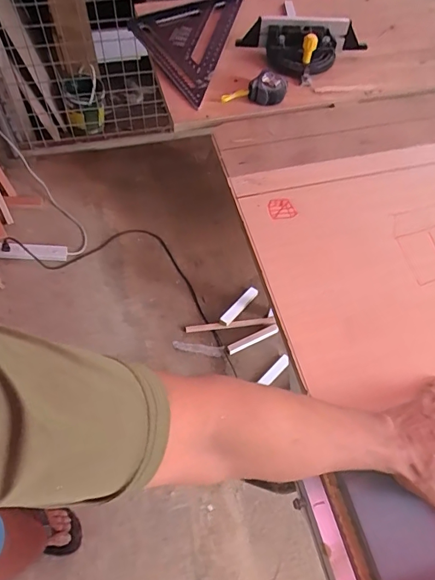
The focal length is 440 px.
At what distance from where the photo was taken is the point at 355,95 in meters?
0.862

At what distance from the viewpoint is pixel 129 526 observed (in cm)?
117.2

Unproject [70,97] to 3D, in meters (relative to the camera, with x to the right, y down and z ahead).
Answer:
(-0.568, -0.744, 1.669)

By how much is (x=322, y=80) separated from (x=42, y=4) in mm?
843

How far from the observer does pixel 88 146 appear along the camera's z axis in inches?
65.87

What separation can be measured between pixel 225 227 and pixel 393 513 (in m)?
1.330

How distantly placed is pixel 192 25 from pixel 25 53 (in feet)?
2.123

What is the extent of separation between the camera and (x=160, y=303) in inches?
60.53

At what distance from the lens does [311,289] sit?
0.633 m

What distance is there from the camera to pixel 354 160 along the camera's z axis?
762 millimetres

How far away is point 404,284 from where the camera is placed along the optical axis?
0.642m

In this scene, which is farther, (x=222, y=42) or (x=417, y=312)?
(x=222, y=42)

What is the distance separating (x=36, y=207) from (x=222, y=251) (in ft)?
2.284

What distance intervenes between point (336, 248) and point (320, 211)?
2.77 inches

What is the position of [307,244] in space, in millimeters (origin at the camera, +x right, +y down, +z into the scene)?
(138, -70, 671)

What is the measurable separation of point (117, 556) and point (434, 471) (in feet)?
3.043

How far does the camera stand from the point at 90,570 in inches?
42.07

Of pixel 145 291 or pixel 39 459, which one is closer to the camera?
pixel 39 459

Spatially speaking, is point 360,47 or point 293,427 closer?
point 293,427

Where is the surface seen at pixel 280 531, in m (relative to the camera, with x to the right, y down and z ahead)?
(0.178, 0.679, 1.241)

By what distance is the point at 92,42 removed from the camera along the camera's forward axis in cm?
145.0

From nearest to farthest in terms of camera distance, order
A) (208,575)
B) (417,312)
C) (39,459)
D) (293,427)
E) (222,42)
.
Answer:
(39,459), (293,427), (417,312), (222,42), (208,575)

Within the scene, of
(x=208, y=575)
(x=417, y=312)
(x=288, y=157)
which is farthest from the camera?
(x=208, y=575)
